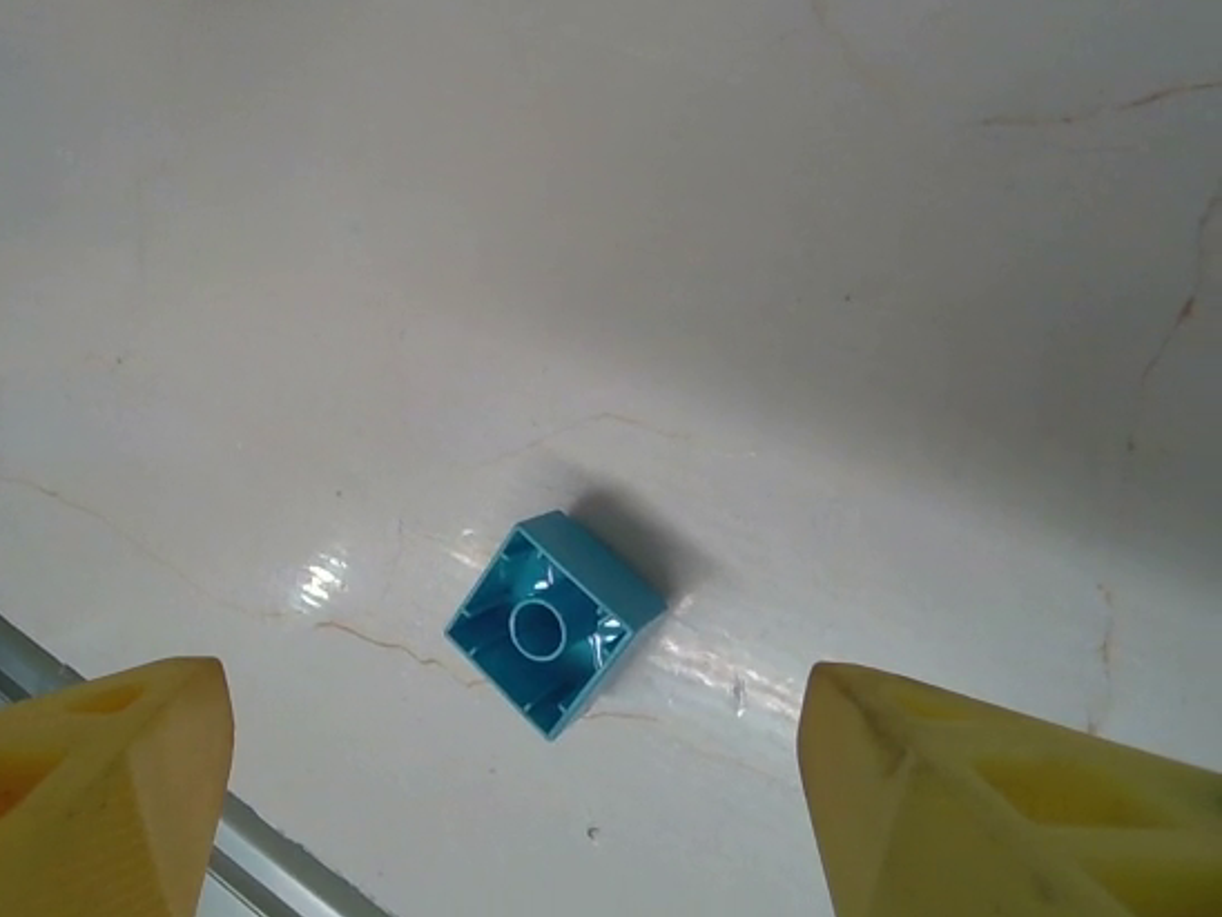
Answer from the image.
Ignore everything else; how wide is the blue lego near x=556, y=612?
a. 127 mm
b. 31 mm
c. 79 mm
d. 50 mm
b. 31 mm
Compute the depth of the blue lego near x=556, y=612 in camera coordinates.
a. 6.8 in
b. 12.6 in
a. 6.8 in
